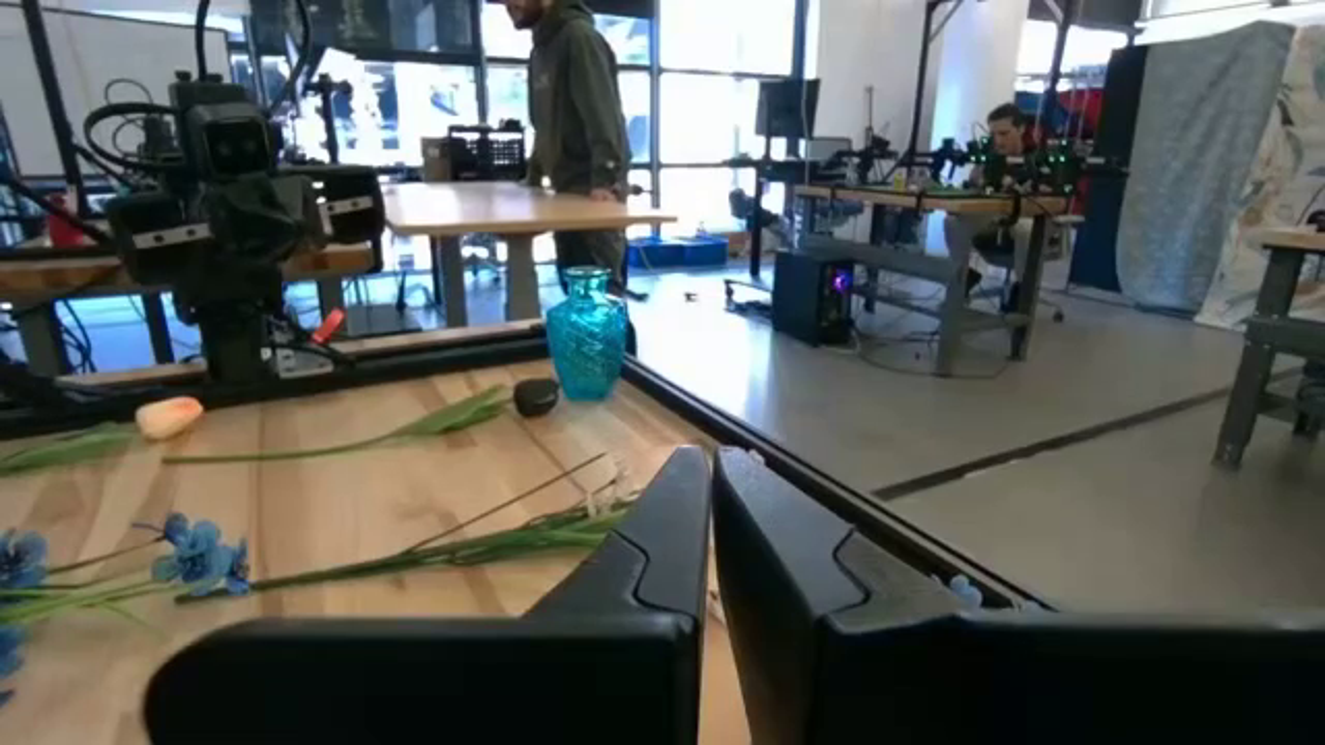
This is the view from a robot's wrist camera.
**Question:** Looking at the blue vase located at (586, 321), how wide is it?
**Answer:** approx. 0.074 m

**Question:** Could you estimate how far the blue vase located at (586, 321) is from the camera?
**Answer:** approx. 0.638 m

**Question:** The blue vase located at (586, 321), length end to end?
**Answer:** approx. 0.129 m

